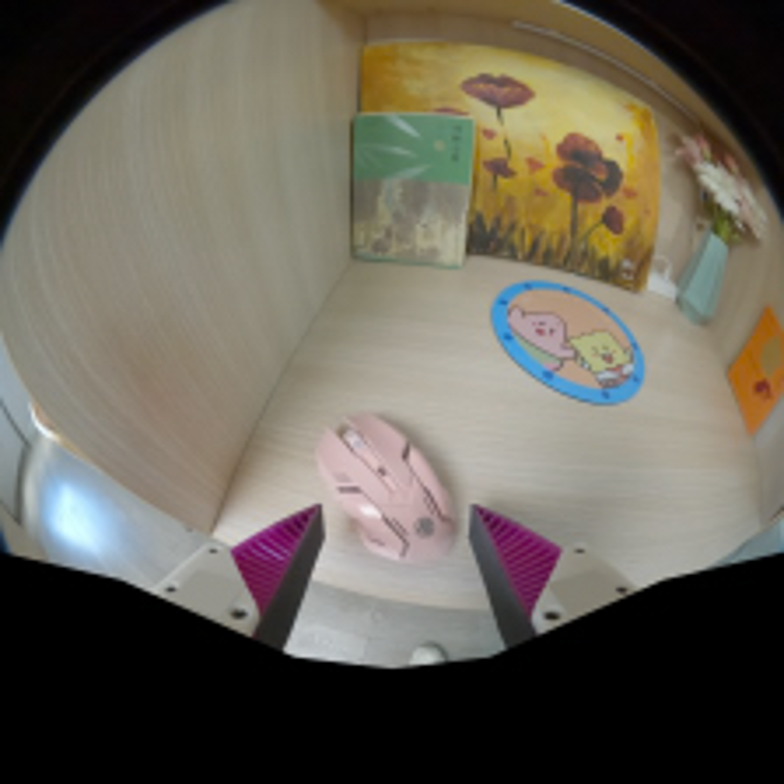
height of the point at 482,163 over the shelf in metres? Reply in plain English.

Its height is 0.153 metres.

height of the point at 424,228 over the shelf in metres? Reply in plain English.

It's 0.056 metres up.

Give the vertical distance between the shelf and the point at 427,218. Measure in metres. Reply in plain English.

It's 0.070 metres up.

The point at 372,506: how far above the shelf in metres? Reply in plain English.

Its height is 0.037 metres.

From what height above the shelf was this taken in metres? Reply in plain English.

The camera is at 0.217 metres.

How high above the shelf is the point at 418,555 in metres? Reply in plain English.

Its height is 0.021 metres.

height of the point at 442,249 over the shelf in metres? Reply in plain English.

Its height is 0.027 metres.

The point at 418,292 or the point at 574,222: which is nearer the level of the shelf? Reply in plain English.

It's the point at 418,292.

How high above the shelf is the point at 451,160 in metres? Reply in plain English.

It's 0.158 metres up.

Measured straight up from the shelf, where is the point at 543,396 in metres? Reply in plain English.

It's 0.000 metres up.

